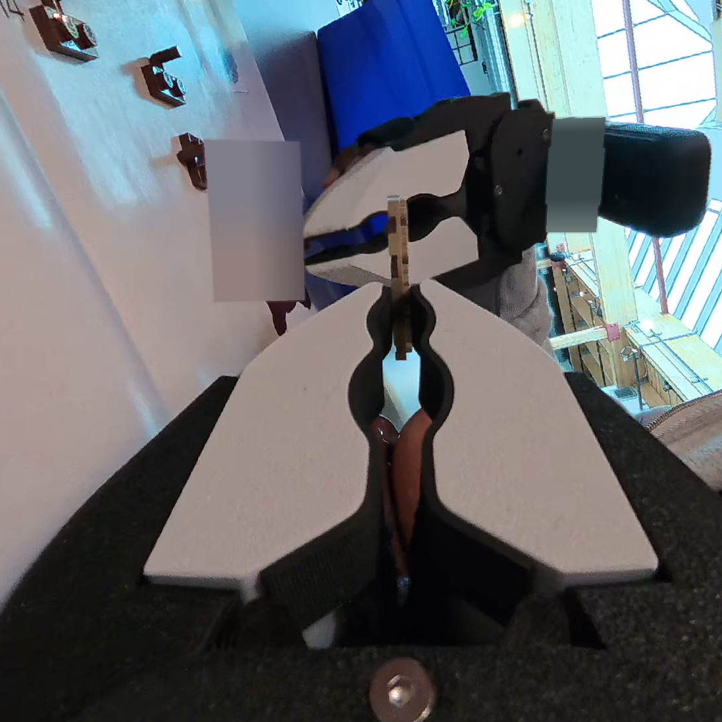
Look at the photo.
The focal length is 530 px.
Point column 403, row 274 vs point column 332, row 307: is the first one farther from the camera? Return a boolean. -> True
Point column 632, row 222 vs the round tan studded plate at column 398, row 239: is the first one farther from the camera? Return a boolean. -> True
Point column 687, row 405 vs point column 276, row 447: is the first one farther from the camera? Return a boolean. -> True
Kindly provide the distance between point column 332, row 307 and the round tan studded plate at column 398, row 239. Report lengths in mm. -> 34
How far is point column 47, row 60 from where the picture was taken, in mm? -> 116
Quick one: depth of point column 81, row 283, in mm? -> 108
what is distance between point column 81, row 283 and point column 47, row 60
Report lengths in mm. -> 52
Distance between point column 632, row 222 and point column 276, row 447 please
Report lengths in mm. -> 213
